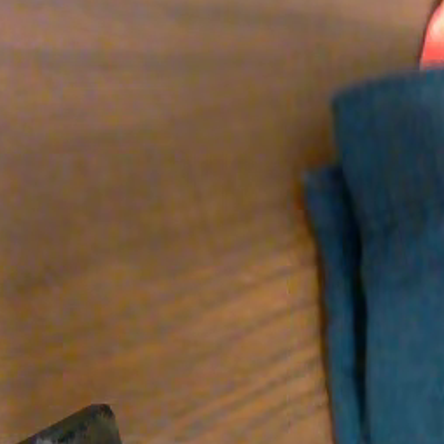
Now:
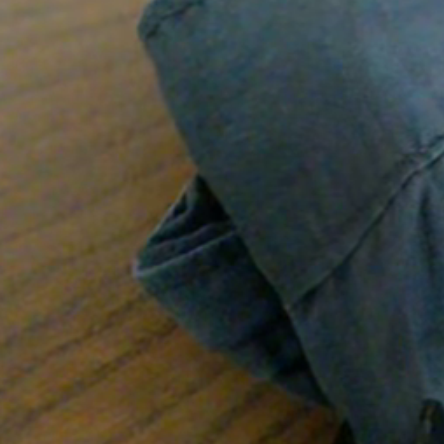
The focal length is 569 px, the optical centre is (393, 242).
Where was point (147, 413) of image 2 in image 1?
[299, 302]
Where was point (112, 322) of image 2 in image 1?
[289, 246]
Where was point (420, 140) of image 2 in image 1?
out of view
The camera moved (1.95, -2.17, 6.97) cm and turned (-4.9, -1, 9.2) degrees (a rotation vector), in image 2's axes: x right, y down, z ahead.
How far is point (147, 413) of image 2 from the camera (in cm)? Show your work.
Match in image 1: (299, 302)
Lens distortion: small
With the camera's turn undone = (299, 302) rotated by (4.9, 1, -9.2) degrees = (317, 267)
Parallax in x = 317 - 147 = 170 px
Pixels from centre = 317 - 393 = -76 px
Depth = (focal length * move right - pixels from centre * move ahead) / parallax = (569 * 1.95 - (-76) * 6.97) / 170 = (1109.55 - (-529.72)) / 170 = 1639.27 / 170 = 9.6 cm
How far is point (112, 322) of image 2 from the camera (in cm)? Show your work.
Match in image 1: (289, 246)
Lens distortion: small
With the camera's turn undone = (289, 246) rotated by (4.9, 1, -9.2) degrees = (297, 213)
Parallax in x = 297 - 112 = 185 px
Pixels from centre = 297 - 393 = -96 px
Depth = (focal length * move right - pixels from centre * move ahead) / parallax = (569 * 1.95 - (-96) * 6.97) / 185 = (1109.55 - (-669.12)) / 185 = 1778.67 / 185 = 9.6 cm
